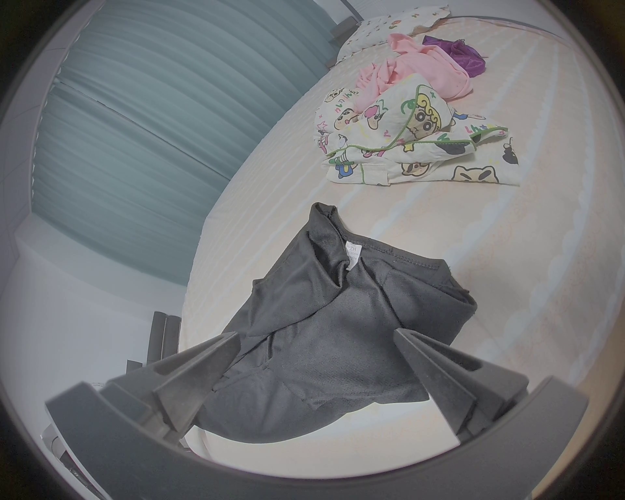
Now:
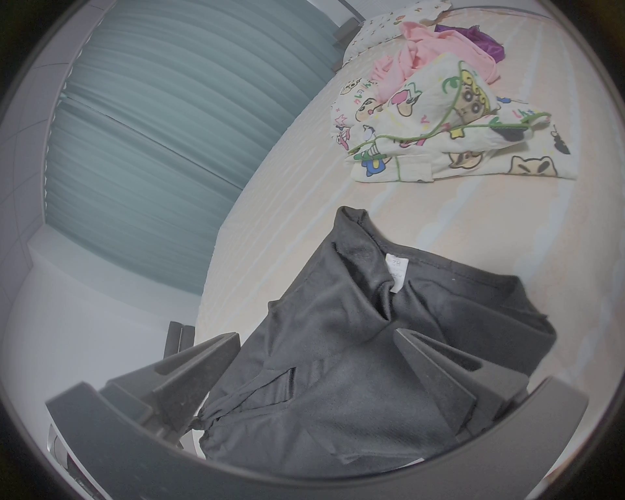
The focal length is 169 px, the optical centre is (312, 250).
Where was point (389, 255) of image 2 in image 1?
[348, 242]
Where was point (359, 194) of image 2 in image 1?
[332, 192]
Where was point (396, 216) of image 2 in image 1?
[358, 212]
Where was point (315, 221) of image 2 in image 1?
[295, 214]
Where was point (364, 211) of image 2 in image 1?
[334, 207]
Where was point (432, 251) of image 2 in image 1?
[380, 240]
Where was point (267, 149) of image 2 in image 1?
[256, 141]
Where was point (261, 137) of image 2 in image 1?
[251, 129]
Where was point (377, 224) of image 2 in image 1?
[342, 218]
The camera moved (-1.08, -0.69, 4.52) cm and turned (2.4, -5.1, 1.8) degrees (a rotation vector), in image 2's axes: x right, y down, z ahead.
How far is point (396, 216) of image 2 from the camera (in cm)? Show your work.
In image 1: (358, 212)
Lens distortion: too large to triangulate
Estimated depth ≈ 16.0 cm
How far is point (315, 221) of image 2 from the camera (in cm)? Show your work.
In image 1: (295, 214)
Lens distortion: small
Corrected for the turn = (295, 214) rotated by (-2.4, 5.1, -1.8) degrees = (309, 222)
Parallax in x = 309 − 315 = -6 px, too small to triangulate
Estimated depth ≈ 26.5 cm
